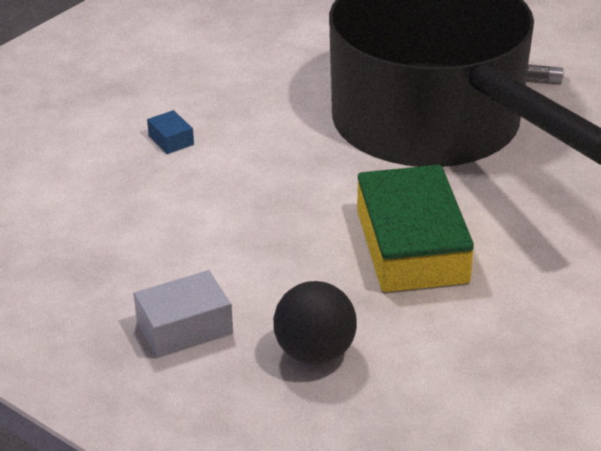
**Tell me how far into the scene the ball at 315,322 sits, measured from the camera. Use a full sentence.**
The ball at 315,322 sits 842 mm from the camera.

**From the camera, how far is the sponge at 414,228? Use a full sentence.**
From the look of it, the sponge at 414,228 is 936 mm from the camera.

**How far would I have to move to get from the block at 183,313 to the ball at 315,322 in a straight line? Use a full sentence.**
A straight line from the block at 183,313 to the ball at 315,322 would be 97 mm long.

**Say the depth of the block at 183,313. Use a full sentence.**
The range from the camera to the block at 183,313 is 879 mm.

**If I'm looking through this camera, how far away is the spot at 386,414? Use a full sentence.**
The distance from the camera to the spot at 386,414 comes out to 841 mm.

